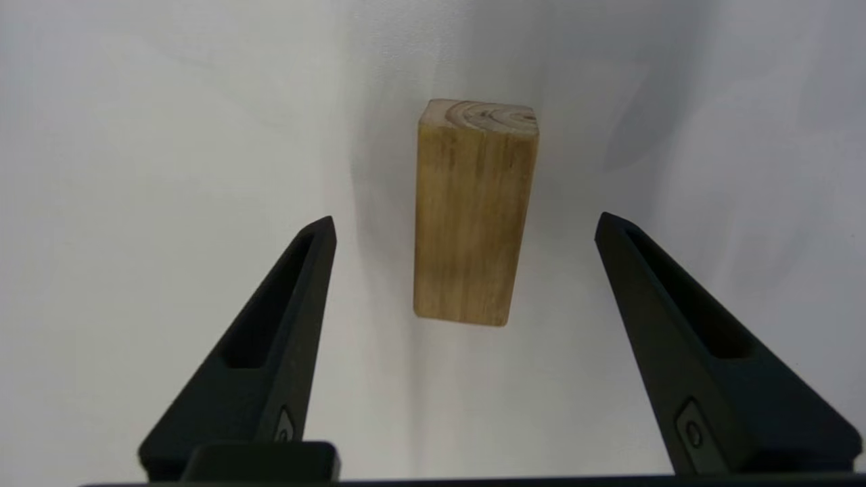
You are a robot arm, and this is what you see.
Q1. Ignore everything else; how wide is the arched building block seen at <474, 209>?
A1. 0.028 m

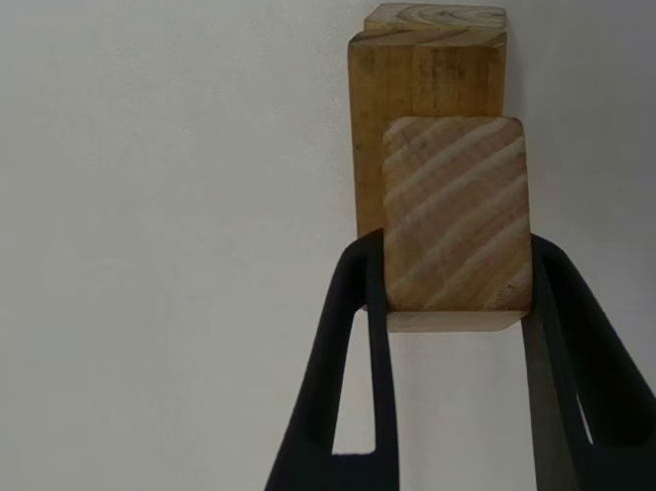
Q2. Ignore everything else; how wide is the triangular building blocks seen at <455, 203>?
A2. 0.022 m

